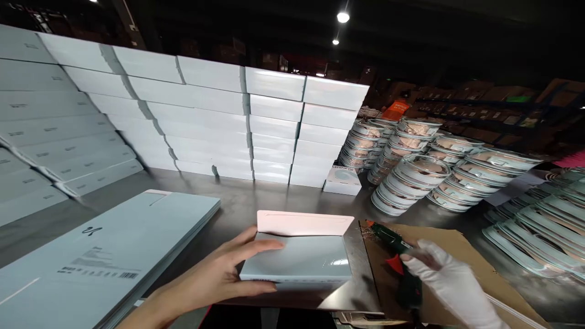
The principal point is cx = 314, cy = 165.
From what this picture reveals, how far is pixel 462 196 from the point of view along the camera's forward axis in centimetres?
56.0

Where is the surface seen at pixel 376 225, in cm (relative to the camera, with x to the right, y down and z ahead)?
(17.4, 22.4, 40.7)

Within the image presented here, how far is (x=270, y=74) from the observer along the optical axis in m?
0.33

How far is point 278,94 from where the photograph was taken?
13.91 inches

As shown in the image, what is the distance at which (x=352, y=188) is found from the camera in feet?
1.85

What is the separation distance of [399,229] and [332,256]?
1.173 feet

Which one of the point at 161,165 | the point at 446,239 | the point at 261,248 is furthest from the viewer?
the point at 161,165

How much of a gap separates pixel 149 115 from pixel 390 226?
33.50 inches

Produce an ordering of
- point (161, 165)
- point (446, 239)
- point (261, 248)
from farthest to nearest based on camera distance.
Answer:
1. point (161, 165)
2. point (446, 239)
3. point (261, 248)

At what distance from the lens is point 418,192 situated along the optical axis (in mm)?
431

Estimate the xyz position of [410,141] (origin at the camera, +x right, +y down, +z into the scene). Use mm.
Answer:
(341, -114, 514)

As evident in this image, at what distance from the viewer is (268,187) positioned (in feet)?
2.04

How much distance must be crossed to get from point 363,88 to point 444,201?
66.1 cm

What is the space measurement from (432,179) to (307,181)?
0.40m

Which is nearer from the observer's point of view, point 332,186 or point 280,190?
point 332,186

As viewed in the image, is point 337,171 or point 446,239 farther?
point 337,171

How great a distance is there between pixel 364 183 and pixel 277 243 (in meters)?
0.66

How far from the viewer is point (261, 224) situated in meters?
0.21

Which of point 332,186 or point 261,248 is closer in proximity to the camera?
point 261,248

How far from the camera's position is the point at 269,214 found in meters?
0.20

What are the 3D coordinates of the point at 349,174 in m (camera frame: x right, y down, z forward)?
(0.151, 0.049, 0.629)

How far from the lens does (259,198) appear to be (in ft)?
2.17

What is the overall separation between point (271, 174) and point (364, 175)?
504 millimetres
